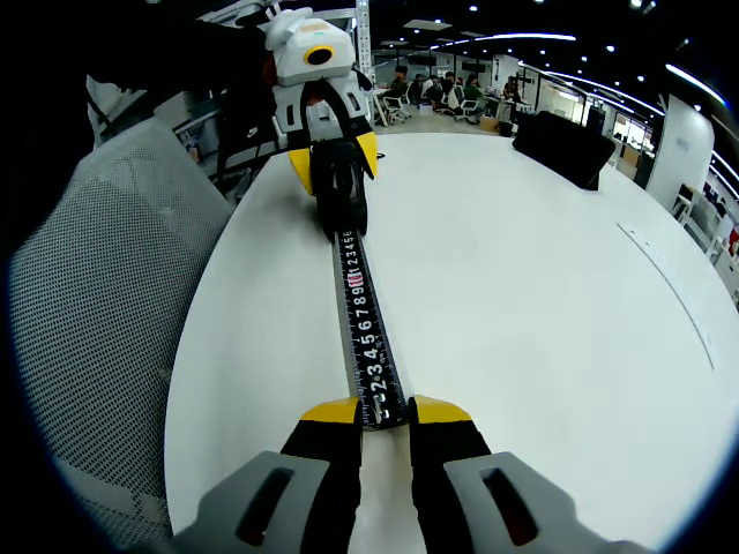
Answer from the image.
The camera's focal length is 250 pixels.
From where this photo was taken, how far away is the case at [342, 196]?
19.8 cm.

Say whether the point at [389, 292] sits closer to the lens than the point at [335, 386] does. Yes or no?
no

In three-dimensional space, how far apart are the point at [335, 386] and the case at [342, 196]?
About 14.9 cm apart.

Between the point at [231, 327] and the point at [355, 368], what's closest to the camera?
The point at [355, 368].

Give me the range from the camera to the point at [222, 163].
It's 82.7 cm away.

Measure the straight-line distance from the point at [231, 327] to the point at [355, 368].
I get 10.9 cm.

How far apart, point to point, are the point at [298, 290] and the point at [389, 292]?
That's roughly 7.2 cm.

Depth to the point at [298, 290], please.
It's about 18.7 cm away.

